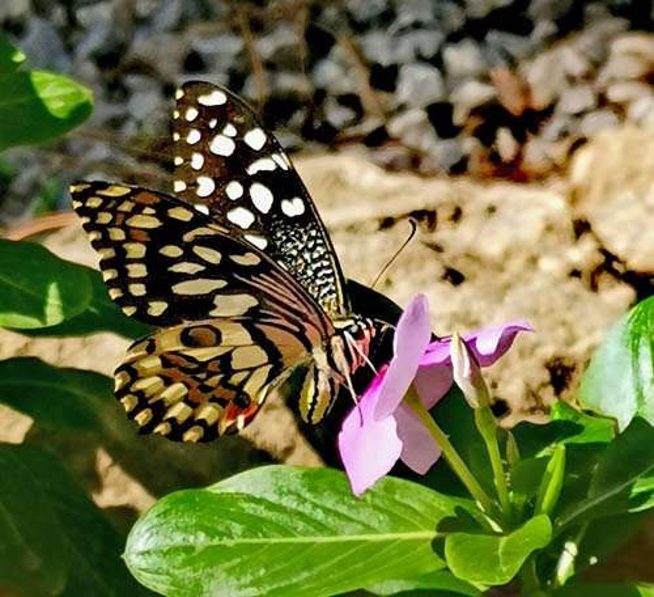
Prompt: What's the spatial distance between the butterfly near (223, 278) and the pink flower near (387, 392) (metres)? Digits only.
Response: 0.060

Prompt: Please report the distance between the lens and the butterfly. (in metres) Digits only.
Response: 0.392

